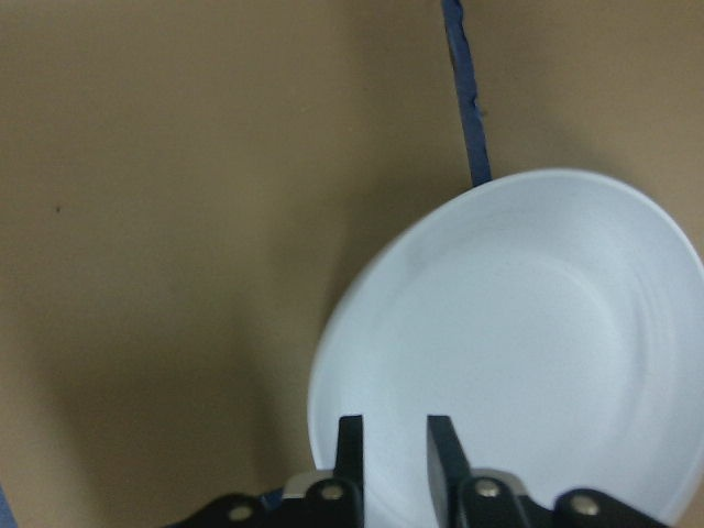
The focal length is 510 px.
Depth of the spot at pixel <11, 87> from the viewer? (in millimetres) approx. 197 millimetres
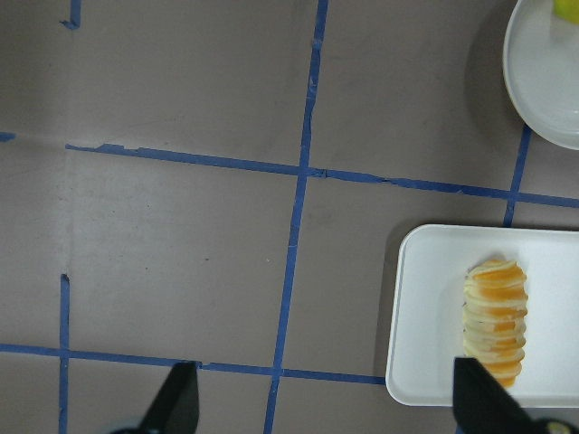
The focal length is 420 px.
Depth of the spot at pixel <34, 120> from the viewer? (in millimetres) approx. 429 millimetres
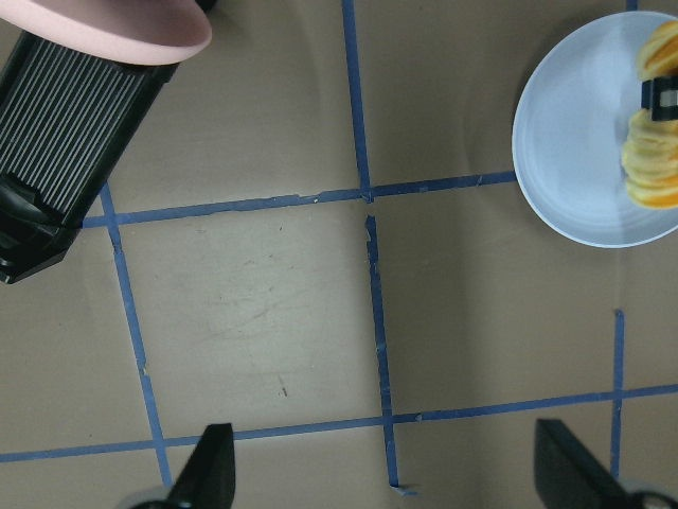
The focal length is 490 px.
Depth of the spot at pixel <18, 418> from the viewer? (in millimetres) approx. 504 millimetres
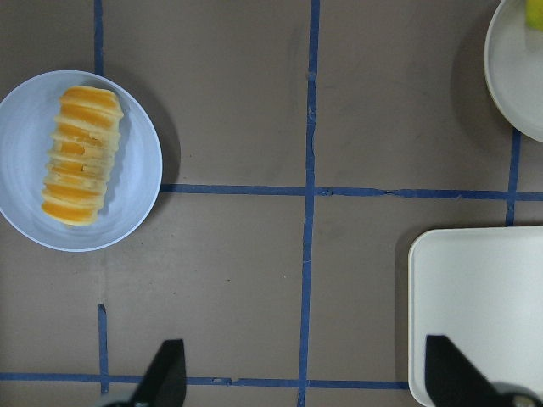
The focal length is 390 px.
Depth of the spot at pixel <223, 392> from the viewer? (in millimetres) approx. 489 millimetres
